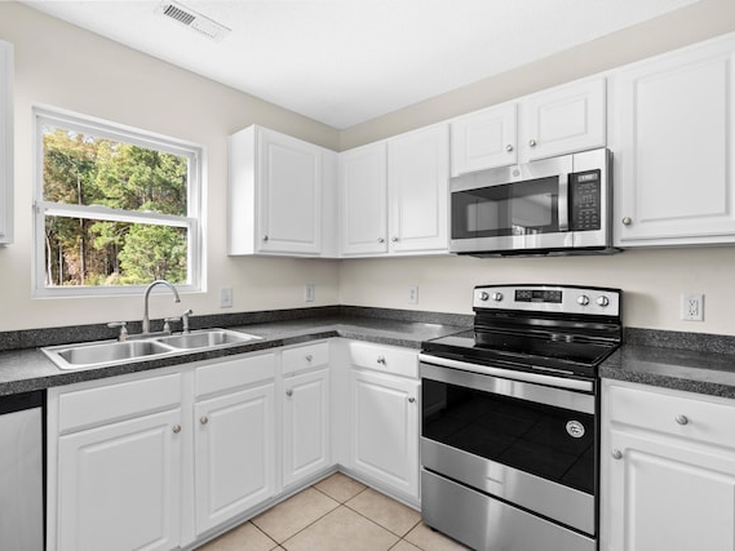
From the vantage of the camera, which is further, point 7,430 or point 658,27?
point 658,27

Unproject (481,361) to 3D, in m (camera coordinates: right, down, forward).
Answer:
(0.51, 0.39, 1.75)

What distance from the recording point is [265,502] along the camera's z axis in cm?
211

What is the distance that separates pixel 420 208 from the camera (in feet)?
8.07

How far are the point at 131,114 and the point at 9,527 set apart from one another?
6.38ft

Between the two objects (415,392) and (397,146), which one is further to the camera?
(397,146)

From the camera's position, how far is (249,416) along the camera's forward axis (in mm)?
2013

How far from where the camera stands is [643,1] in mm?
1794

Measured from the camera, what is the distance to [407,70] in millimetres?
2412

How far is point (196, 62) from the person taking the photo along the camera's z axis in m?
2.35

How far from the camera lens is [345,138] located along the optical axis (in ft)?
11.0

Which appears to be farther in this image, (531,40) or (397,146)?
(397,146)

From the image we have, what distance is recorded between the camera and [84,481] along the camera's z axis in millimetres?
1494

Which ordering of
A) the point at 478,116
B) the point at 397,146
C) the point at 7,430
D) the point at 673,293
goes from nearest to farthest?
the point at 7,430 < the point at 673,293 < the point at 478,116 < the point at 397,146

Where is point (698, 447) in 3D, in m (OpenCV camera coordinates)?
(1.11, 0.58, 1.29)

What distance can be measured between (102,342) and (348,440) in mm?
1444

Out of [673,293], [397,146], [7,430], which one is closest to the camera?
[7,430]

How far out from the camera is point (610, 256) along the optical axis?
2.02m

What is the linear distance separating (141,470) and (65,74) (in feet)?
6.30

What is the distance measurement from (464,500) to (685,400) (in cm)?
102

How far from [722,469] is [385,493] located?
62.3 inches

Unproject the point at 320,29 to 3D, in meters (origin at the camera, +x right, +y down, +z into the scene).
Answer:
(-0.24, -1.26, 2.01)

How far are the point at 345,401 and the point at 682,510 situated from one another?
1.64 meters
